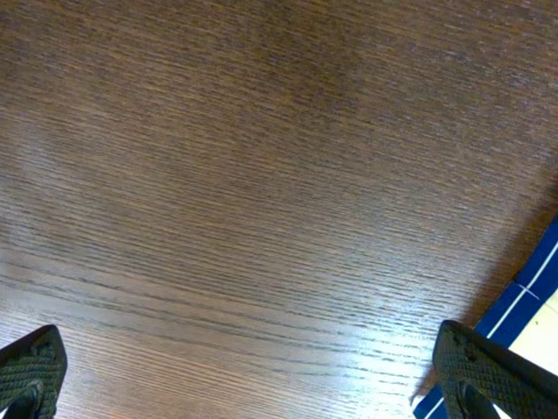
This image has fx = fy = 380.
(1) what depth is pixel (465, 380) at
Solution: It's about 8.3 centimetres away.
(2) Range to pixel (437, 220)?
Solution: I'd estimate 14.7 centimetres.
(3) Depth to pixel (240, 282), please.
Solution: 15.8 centimetres or so.
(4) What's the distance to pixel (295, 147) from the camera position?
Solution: Pixel (295, 147) sits about 13.7 centimetres away.
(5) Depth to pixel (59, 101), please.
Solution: Close to 13.2 centimetres.
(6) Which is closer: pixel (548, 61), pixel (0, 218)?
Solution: Pixel (548, 61) is closest.
